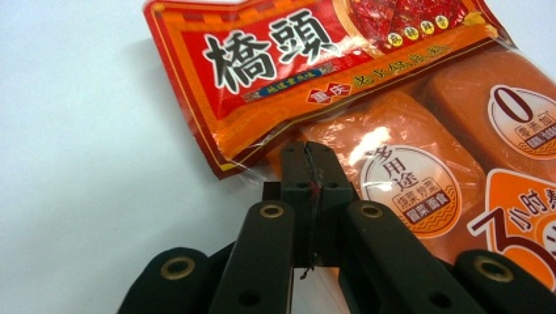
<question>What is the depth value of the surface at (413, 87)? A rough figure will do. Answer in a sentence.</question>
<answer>Looking through the camera, the surface at (413, 87) is about 13 centimetres away.</answer>
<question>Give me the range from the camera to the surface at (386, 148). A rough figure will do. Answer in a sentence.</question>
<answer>The camera is separated from the surface at (386, 148) by 11 centimetres.</answer>
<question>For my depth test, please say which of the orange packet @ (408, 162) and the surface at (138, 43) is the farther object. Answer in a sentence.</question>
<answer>Given the orange packet @ (408, 162) and the surface at (138, 43), the farther one from the lens is the surface at (138, 43).</answer>
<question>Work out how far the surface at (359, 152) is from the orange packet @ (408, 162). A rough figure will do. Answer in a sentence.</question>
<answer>The 3D distance between the surface at (359, 152) and the orange packet @ (408, 162) comes to 2 centimetres.</answer>
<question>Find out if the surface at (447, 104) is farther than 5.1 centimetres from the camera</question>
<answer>Yes.</answer>
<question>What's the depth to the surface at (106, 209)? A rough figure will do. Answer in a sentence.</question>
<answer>Relative to the camera, the surface at (106, 209) sits at a depth of 12 centimetres.</answer>
